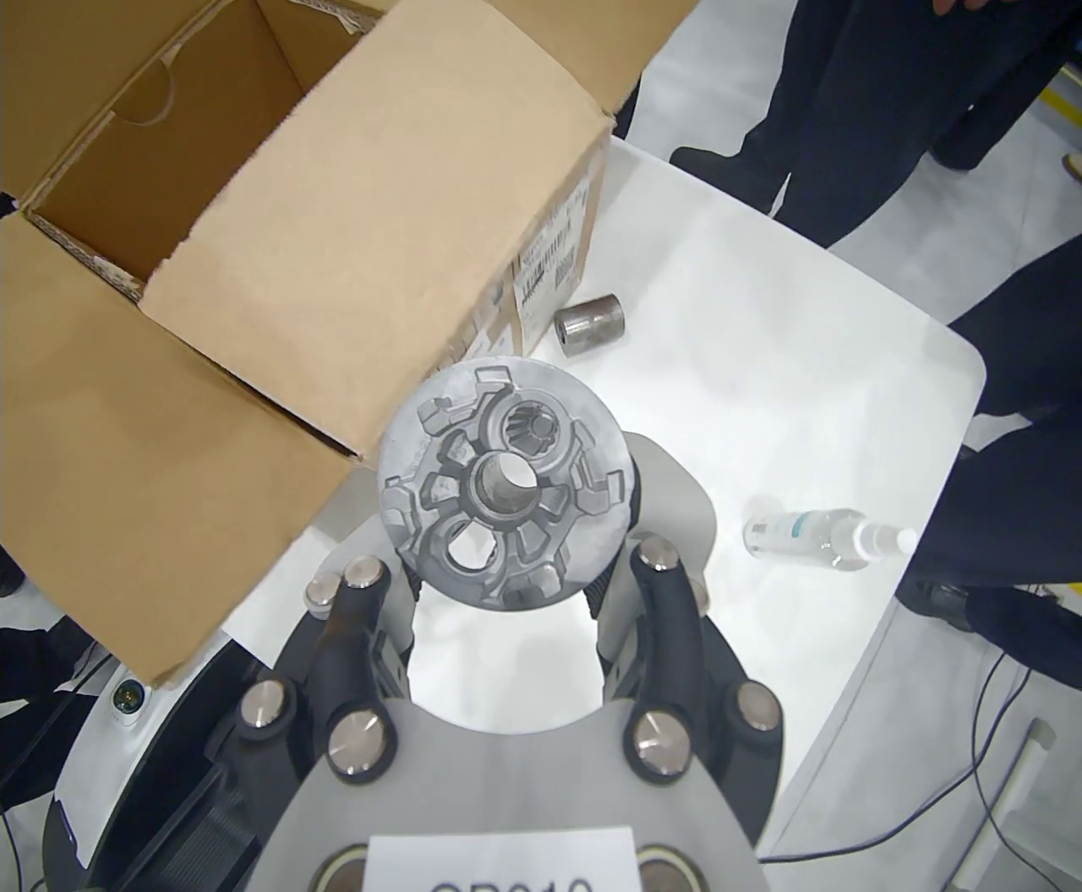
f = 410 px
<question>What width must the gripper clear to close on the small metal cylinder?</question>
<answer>3.8 centimeters</answer>
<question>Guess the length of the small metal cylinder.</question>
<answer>5.9 centimeters</answer>
